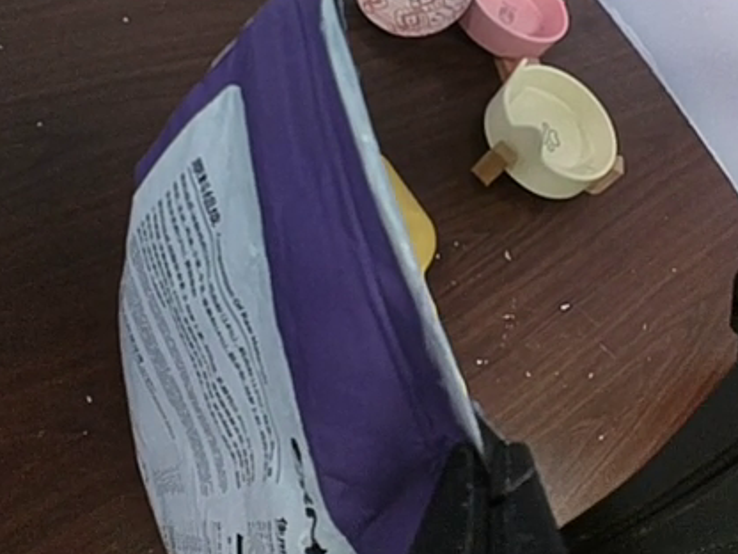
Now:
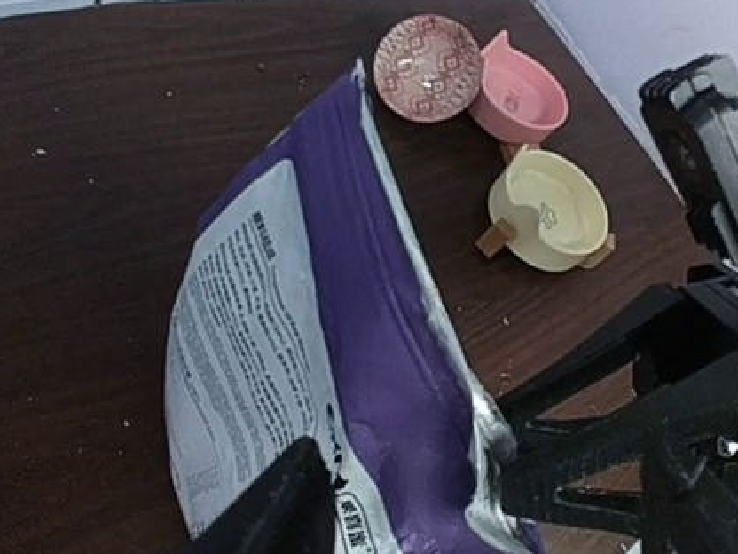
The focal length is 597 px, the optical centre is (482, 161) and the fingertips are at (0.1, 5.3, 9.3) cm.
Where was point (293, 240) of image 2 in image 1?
[241, 199]
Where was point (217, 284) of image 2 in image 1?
[157, 254]
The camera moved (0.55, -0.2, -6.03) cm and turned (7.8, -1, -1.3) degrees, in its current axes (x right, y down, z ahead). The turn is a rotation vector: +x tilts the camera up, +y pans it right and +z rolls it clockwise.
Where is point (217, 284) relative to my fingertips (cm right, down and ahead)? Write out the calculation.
Match in image 1: (157, 254)
Lens distortion: too large to triangulate
Estimated depth ≈ 22.2 cm
Right of the camera ≈ -10.7 cm
Down from the camera ≈ 5.0 cm
Offset = (right, down, depth) − fingertips = (-10.7, 5.0, 22.2) − (0.1, 5.3, 9.3) = (-10.8, -0.3, 12.9) cm
Would closing now pinch that exact spot? no
